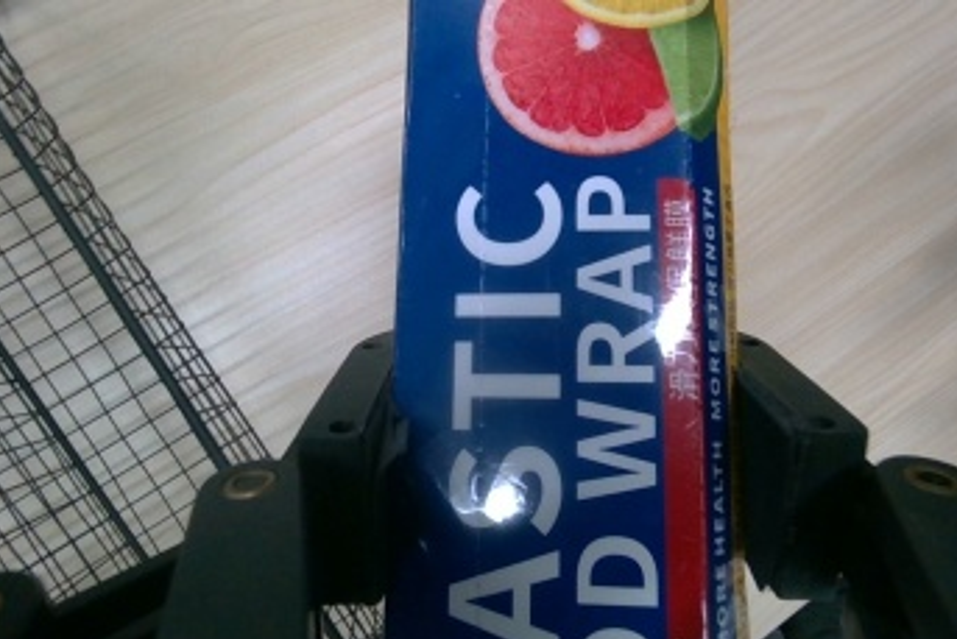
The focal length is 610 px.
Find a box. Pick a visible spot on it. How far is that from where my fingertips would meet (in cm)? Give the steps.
Where the fingertips would meet: pixel (548, 375), depth ≈ 11.4 cm
Box: pixel (562, 280), depth ≈ 8.2 cm
Ahead = object depth - fingertip depth = 8.2 - 11.4 = -3.2 cm
Right of the fingertips ≈ -0.1 cm
Down from the fingertips ≈ -1.5 cm
Total distance = sqrt(ahead^2 + right^2 + down^2) = sqrt((-3.2)^2 + (-0.1)^2 + (-1.5)^2) = 3.5 cm
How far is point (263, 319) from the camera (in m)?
0.294
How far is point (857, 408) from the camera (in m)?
0.359
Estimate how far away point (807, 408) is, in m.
0.074
